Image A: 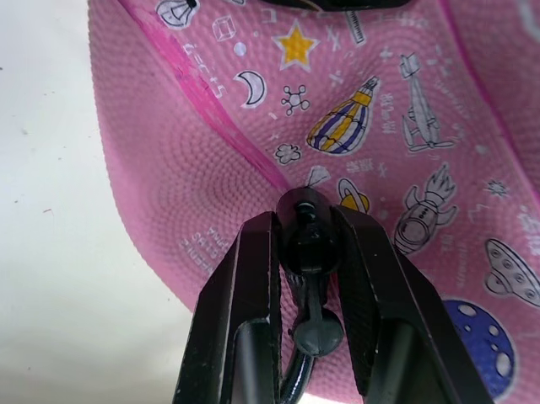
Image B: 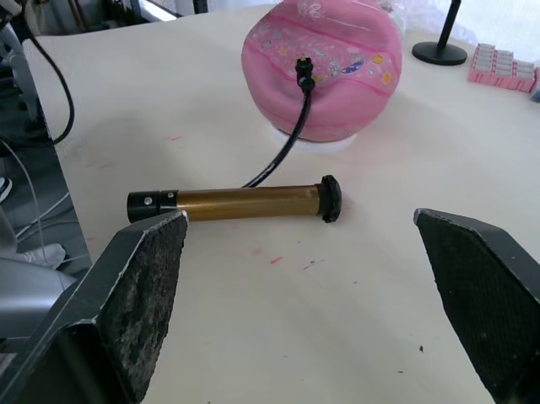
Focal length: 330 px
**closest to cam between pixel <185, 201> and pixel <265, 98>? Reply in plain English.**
Comparing pixel <185, 201> with pixel <265, 98>, the nearer to the camera is pixel <185, 201>.

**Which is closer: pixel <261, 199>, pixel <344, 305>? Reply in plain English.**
Between pixel <261, 199> and pixel <344, 305>, the lens is nearest to pixel <344, 305>.

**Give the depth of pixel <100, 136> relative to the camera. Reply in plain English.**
From the viewpoint of this photo, pixel <100, 136> is 16.4 inches away.

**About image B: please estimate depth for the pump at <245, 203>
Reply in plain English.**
Relative to the camera, the pump at <245, 203> sits at a depth of 11.6 inches.

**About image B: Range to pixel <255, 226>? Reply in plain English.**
Pixel <255, 226> has a depth from the camera of 12.1 inches.

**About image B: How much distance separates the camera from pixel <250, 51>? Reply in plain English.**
The picture puts pixel <250, 51> at a depth of 14.4 inches.

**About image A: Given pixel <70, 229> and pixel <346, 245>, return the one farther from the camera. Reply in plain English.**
Of the two, pixel <70, 229> and pixel <346, 245>, the farther is pixel <70, 229>.

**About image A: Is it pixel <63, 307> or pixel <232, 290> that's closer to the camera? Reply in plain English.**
Looking at pixel <63, 307> and pixel <232, 290>, what sits nearer the lens is pixel <232, 290>.

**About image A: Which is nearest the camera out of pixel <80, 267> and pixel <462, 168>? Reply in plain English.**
Out of pixel <80, 267> and pixel <462, 168>, closest to the camera is pixel <462, 168>.

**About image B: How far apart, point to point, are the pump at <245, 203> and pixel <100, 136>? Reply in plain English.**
Pixel <100, 136> lies at a distance from the pump at <245, 203> of about 9.7 inches.

